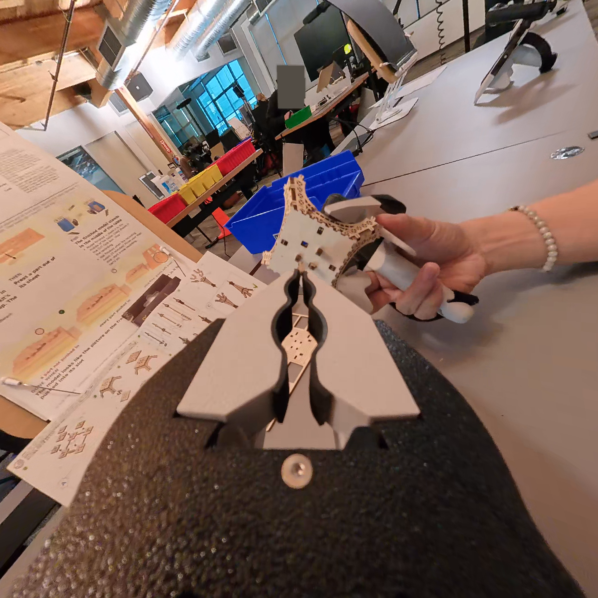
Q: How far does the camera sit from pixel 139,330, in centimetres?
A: Its depth is about 36.6 cm.
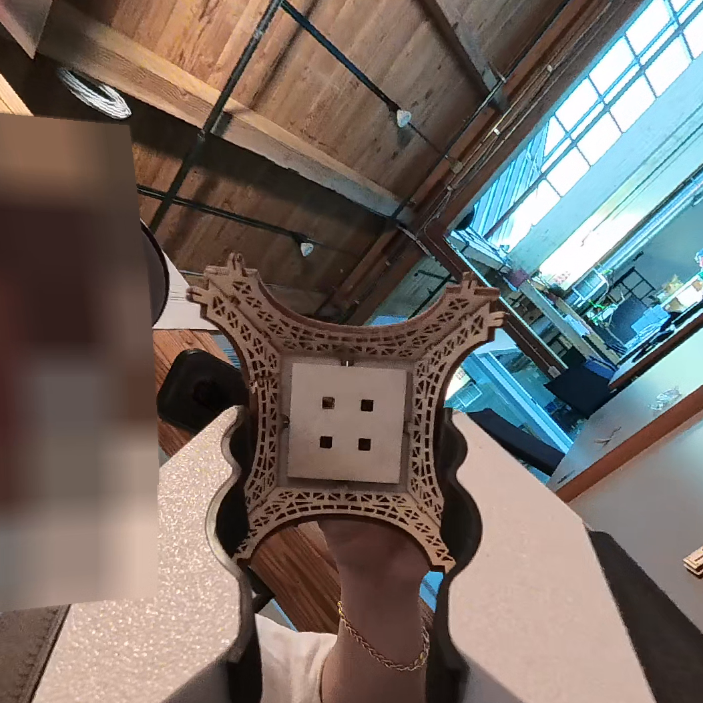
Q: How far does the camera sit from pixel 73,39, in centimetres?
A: Its depth is about 244.7 cm.
